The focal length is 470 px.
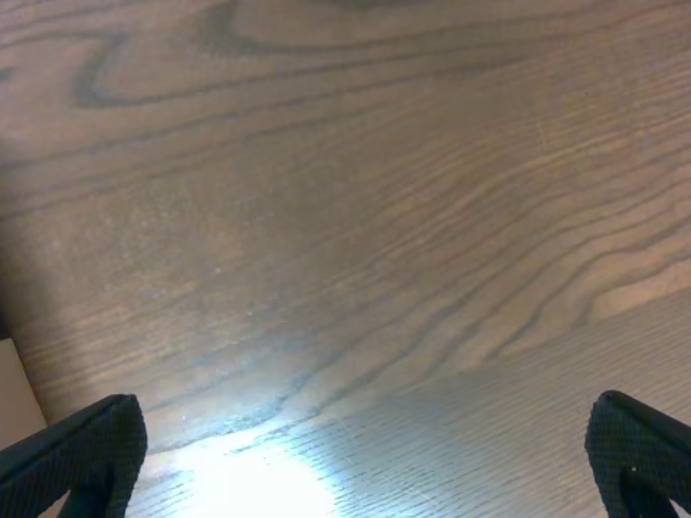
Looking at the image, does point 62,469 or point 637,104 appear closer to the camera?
point 62,469

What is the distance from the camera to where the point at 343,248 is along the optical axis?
0.317 meters

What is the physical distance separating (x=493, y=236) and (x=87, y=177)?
27.4cm

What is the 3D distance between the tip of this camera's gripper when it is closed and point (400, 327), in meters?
0.228

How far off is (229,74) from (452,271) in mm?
200

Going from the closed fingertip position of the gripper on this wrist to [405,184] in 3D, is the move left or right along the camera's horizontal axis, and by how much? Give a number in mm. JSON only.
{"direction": "right", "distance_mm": 38}

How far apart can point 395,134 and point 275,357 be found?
17.1cm

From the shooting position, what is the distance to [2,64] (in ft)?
1.003

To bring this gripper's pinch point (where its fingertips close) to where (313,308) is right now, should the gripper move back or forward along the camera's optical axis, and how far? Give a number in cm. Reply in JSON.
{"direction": "forward", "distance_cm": 22.2}

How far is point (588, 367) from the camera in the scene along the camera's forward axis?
0.326 m

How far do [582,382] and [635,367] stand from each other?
41 millimetres

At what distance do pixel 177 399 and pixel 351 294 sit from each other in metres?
0.135

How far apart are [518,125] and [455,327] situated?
0.482 feet

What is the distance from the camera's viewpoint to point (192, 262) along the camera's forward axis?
31.3 cm

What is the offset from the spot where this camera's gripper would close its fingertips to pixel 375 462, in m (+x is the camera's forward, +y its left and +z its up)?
(0.226, -0.017, -0.106)

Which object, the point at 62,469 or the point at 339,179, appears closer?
the point at 62,469

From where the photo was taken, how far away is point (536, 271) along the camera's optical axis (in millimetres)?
323

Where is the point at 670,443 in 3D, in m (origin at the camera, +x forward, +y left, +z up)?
(0.069, -0.049, -0.028)

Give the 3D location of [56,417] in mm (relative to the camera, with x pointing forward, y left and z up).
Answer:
(312, 189, -105)

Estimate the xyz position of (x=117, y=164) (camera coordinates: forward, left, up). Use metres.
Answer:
(0.310, 0.149, 0.062)

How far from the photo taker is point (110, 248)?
12.24 inches

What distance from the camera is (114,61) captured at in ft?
1.012

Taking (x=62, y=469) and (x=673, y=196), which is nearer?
(x=62, y=469)

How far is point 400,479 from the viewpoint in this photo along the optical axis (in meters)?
0.322

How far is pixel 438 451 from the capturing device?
1.059 ft
